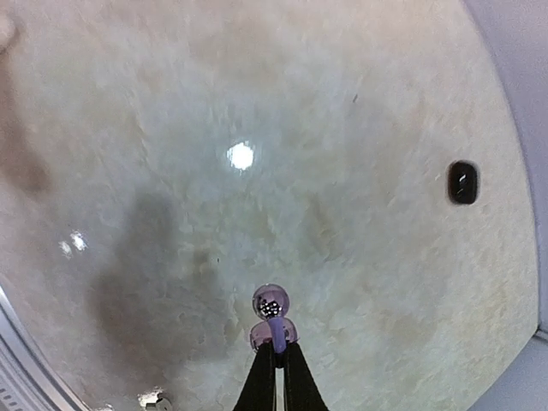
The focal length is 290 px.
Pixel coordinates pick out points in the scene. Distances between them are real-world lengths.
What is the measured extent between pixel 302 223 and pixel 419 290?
17.6 cm

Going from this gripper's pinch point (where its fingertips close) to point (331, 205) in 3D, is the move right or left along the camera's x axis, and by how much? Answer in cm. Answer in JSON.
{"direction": "right", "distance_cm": 5.3}

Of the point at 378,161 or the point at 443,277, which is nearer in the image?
the point at 378,161

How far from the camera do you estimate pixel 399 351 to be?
0.313m

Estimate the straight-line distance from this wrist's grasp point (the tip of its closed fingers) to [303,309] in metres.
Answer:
0.190

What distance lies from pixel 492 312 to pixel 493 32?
0.457 m

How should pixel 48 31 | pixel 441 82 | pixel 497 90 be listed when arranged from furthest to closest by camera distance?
1. pixel 497 90
2. pixel 441 82
3. pixel 48 31

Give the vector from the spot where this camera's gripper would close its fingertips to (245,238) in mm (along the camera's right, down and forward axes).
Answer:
(-28, -23, 163)

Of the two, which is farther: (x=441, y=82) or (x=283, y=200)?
(x=441, y=82)

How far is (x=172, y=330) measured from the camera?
9.62 inches

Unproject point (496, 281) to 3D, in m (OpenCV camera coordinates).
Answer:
(0.347, 0.121, 0.357)

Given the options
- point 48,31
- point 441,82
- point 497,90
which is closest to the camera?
point 48,31

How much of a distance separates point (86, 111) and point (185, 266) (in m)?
0.166

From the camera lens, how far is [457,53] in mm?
312

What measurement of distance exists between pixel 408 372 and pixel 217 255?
303mm

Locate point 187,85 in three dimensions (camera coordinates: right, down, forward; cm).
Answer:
(-7.7, -10.5, 23.5)

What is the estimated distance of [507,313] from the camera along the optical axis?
378mm

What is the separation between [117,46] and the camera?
216 mm

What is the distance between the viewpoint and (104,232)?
0.225 meters

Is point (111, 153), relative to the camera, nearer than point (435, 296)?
Yes

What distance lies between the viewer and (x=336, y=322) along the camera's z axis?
28.5 cm

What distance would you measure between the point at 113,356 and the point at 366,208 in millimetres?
296

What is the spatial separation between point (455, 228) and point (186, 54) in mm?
362

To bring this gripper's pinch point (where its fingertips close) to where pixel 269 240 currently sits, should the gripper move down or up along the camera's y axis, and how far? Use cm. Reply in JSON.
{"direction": "up", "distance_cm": 2.1}

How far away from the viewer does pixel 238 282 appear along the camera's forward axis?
257mm

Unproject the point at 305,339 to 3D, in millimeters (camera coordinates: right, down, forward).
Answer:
(31, 139, 278)

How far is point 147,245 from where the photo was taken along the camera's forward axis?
23.5 cm
